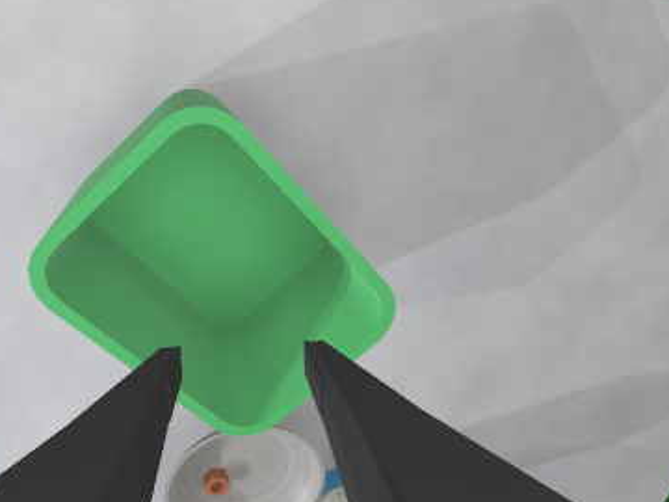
Query: Check: the bin at <209, 266> nearer than 10 cm to camera?
Result: No
Query: Looking at this photo, what's the depth of the point at <205, 114> (centimeters)?
Result: 14.1 cm
Query: From the camera, how far is the bowl at <255, 493> (centimeters)?
Result: 33.7 cm
Query: What's the depth to the point at <634, 229> (centimeters)?
Result: 34.8 cm
Query: What is the depth value of the nut at <216, 482> (centimeters)?
Result: 32.1 cm
Query: The bin at <209, 266> to the bowl at <255, 493>, how far (centimeters)?
Result: 19.1 cm
